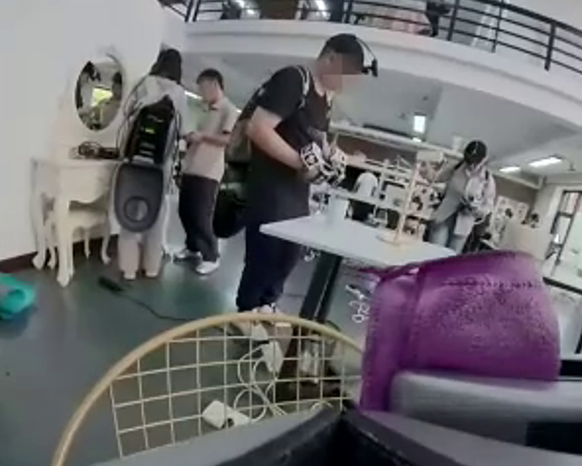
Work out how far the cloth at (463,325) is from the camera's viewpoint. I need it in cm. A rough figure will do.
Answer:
10 centimeters
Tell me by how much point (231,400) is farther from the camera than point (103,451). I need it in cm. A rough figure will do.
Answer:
33 centimeters
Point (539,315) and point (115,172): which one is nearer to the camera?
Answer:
point (539,315)
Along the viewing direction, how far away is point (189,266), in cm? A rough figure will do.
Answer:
237 centimeters
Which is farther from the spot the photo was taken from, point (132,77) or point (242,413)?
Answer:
point (132,77)
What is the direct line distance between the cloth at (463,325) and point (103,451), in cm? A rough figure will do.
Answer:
117 centimeters
